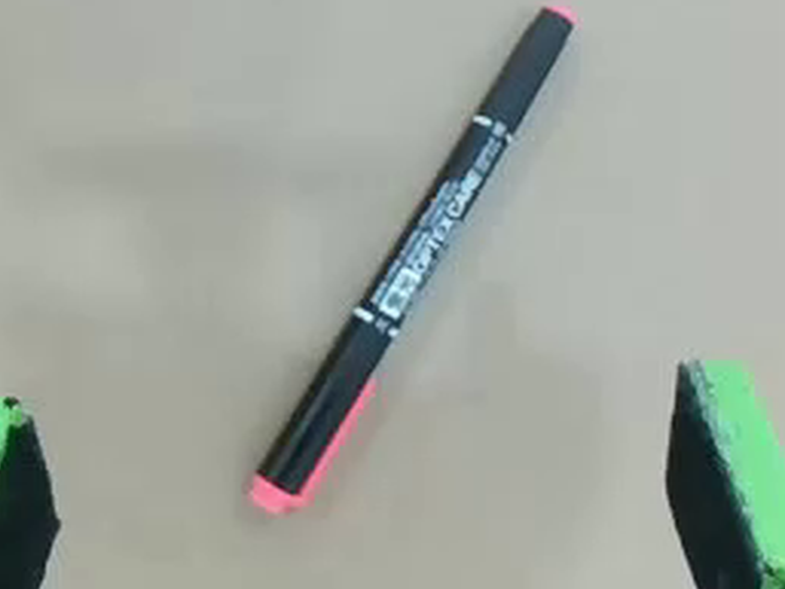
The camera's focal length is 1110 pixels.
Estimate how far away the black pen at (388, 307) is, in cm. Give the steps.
True size ≈ 13.3 cm
Edge pixels: (267, 512), (565, 10)
Size in the image = √((565 - 267)² + (512 - 10)²) = 584 px
Distance = focal length × true size / size in the image = 1110 × 13.3 / 584 = 25.3 cm
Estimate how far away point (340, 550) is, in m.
0.24
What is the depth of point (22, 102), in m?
0.24
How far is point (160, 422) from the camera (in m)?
0.24
